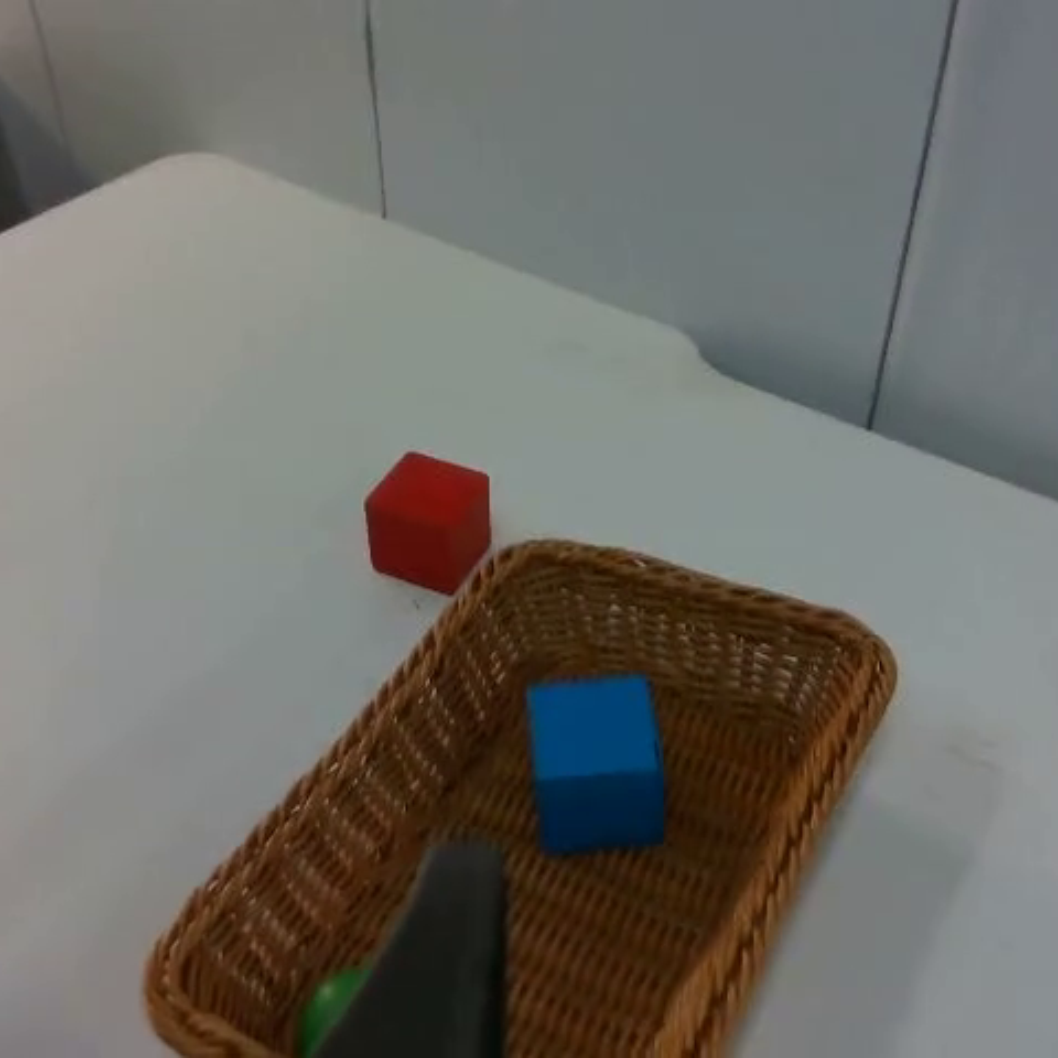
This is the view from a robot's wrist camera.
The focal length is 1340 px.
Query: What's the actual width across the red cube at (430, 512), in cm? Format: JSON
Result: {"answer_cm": 6.8}
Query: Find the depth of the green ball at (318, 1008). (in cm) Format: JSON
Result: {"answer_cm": 46.5}
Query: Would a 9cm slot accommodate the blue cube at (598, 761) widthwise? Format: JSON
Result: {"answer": true}
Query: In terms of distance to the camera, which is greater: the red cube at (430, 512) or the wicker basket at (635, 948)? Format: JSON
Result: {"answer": "red cube"}
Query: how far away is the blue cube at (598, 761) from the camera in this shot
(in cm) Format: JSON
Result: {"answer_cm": 52.3}
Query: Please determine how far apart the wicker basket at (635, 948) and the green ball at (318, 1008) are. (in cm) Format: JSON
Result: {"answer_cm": 12.8}
